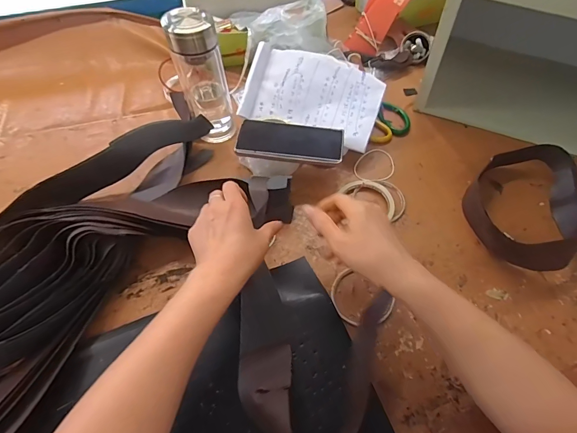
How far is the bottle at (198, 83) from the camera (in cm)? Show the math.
Edge pixels: (181, 7), (223, 142)
True size parallel to the image plane ≈ 22.3 cm
Size in pixels = √((223 − 181)² + (142 − 7)²) = 141 px
Focal length ≈ 350 px
Depth = focal length × true size / size in pixels = 350 × 22.3 / 141 = 55.4 cm
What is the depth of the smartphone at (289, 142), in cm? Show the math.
Edge pixels: (237, 136), (342, 148)
True size parallel to the image plane ≈ 16.4 cm
Size in pixels = √((342 − 237)² + (148 − 136)²) = 106 px
Depth = focal length × true size / size in pixels = 350 × 16.4 / 106 = 54.2 cm
